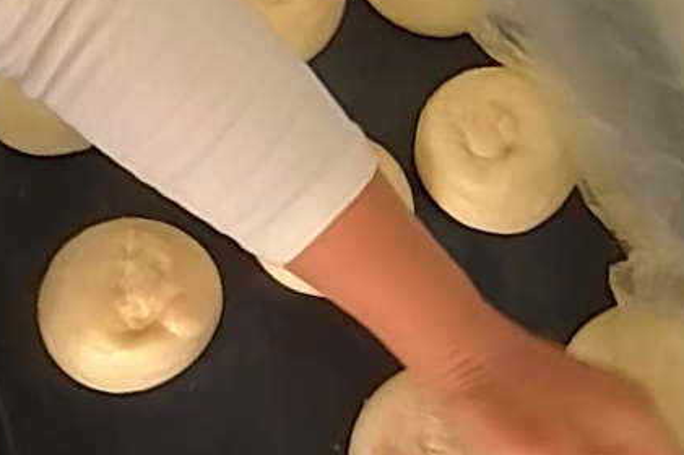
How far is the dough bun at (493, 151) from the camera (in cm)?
46.6
